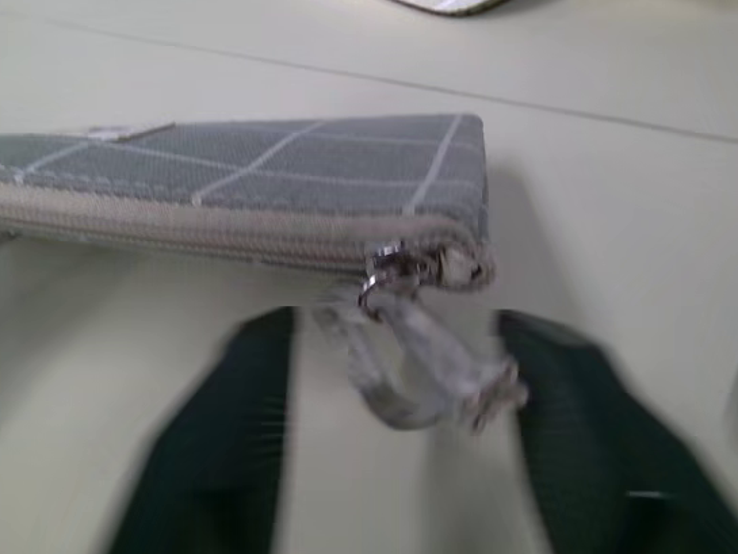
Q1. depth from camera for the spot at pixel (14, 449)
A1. 14.0 cm

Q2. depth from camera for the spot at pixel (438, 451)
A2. 11.6 cm

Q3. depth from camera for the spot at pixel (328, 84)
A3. 26.8 cm

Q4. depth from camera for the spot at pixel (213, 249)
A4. 9.9 cm

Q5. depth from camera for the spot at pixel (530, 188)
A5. 19.5 cm

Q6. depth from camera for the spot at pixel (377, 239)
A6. 9.3 cm

